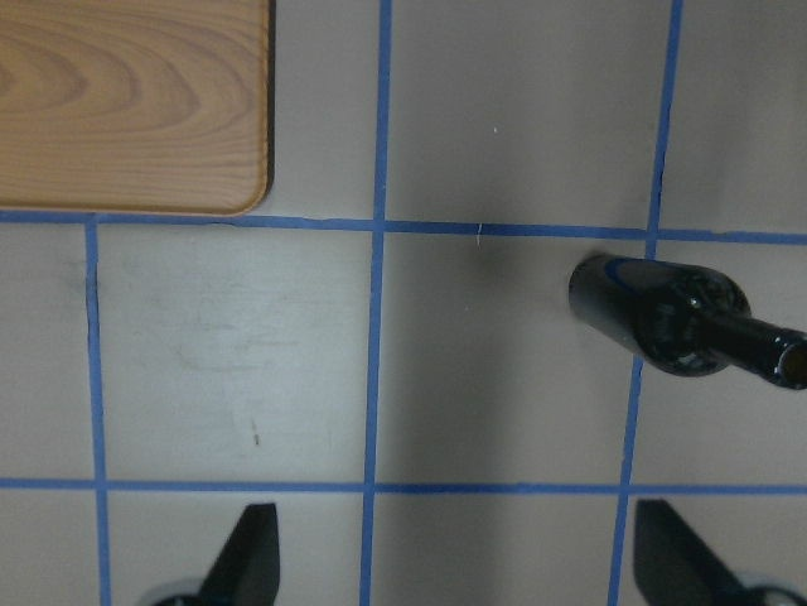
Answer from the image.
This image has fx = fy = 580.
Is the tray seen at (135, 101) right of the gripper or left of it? Going by the photo, left.
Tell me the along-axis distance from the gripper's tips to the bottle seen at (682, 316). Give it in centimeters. 19.4 centimeters along the approach axis.
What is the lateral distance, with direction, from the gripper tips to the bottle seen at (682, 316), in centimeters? For the bottle seen at (682, 316): 15.3 centimeters to the right.
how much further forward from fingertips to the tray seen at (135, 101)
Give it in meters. Roughly 0.333 meters.
